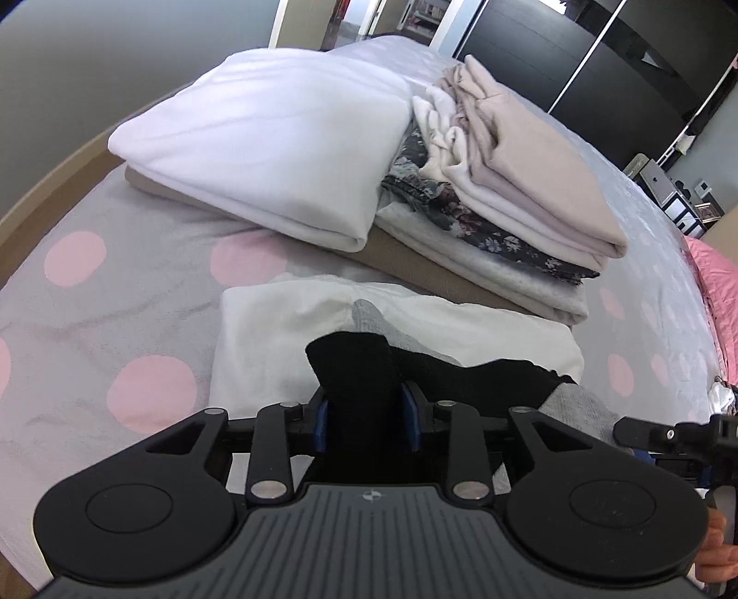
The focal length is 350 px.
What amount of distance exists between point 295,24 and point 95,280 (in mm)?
2032

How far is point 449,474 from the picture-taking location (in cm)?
6.2

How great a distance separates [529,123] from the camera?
0.314 meters

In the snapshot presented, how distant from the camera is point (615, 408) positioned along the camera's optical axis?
0.372m

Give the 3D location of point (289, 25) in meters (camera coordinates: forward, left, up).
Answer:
(1.396, 0.453, 1.587)

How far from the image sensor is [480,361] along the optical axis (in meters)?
0.238

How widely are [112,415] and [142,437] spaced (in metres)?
0.032

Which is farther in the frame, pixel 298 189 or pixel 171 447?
pixel 298 189

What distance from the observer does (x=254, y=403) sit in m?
0.169

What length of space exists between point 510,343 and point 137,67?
1464 millimetres

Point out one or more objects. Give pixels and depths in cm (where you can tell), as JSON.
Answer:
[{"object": "folded white sheet", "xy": [276, 152], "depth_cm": 27.8}, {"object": "pink pillow", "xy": [714, 276]}, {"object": "folded white garment", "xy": [276, 332], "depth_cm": 19.4}, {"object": "grey bedspread", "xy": [115, 286], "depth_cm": 25.0}]

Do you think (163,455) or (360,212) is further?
(360,212)

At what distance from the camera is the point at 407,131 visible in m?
0.349

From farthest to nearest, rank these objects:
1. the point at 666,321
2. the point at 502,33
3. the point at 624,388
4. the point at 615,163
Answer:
the point at 615,163
the point at 502,33
the point at 666,321
the point at 624,388

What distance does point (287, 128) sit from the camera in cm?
28.6

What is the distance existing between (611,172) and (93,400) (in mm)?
1648

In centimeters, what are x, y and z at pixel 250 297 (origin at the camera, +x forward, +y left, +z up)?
(19.7, 7.2, 0.7)

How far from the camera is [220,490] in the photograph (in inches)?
2.22
